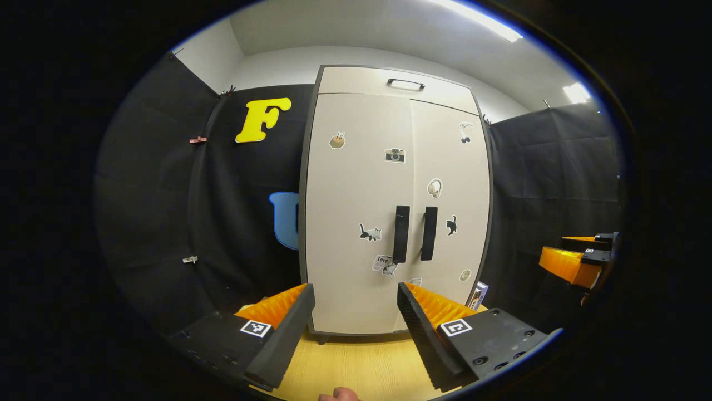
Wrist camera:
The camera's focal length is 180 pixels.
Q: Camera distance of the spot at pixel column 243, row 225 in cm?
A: Maybe 77.6 centimeters.
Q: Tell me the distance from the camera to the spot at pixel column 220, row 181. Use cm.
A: That's 72.6 centimeters.
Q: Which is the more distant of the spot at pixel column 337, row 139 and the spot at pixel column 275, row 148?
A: The spot at pixel column 275, row 148, by depth.
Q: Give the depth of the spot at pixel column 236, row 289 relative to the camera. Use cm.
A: It's about 73.7 centimeters away.
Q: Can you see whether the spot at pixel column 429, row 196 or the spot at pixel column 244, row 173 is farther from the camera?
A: The spot at pixel column 244, row 173 is the more distant one.
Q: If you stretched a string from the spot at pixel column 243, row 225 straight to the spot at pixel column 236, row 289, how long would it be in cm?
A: Approximately 45.6 centimeters.
